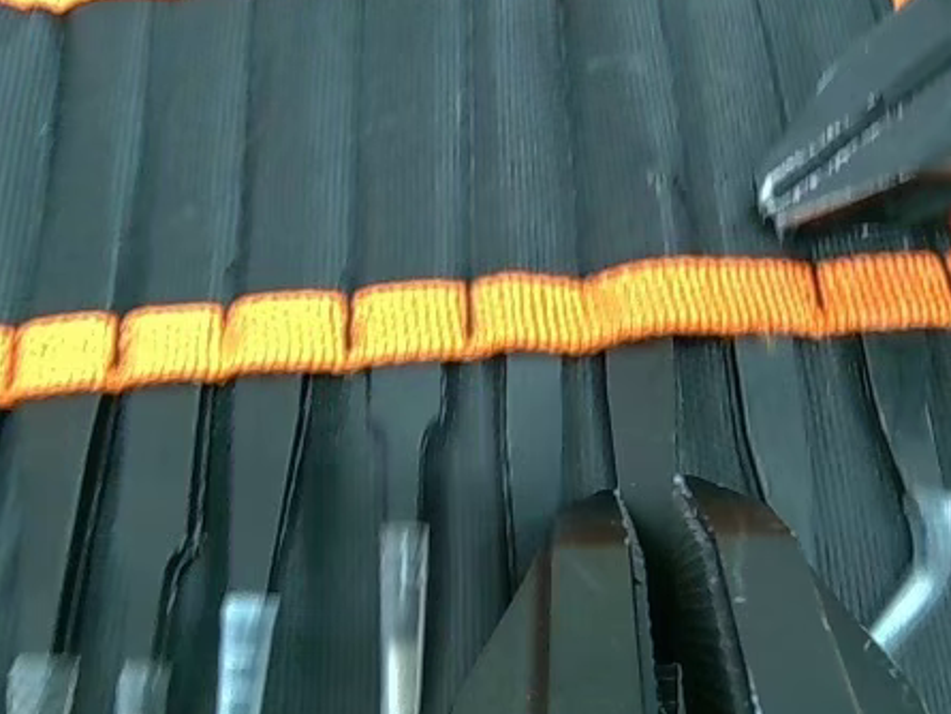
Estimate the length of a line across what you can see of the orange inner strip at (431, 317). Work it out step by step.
Real span ~ 1.0 cm
Edge pixels: (429, 283), (435, 360)
Span in pixels = sqrt((435 - 429)**2 + (360 - 283)**2) = 77 px
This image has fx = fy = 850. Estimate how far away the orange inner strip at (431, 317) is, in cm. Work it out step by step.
Depth = focal length * real span / span in pixels = 850 * 1.0 / 77 = 11.0 cm
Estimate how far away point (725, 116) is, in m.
0.119
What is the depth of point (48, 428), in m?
0.104
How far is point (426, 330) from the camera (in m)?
0.105
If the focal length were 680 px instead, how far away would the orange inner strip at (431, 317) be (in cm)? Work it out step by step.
Depth = focal length * real span / span in pixels = 680 * 1.0 / 77 = 8.8 cm
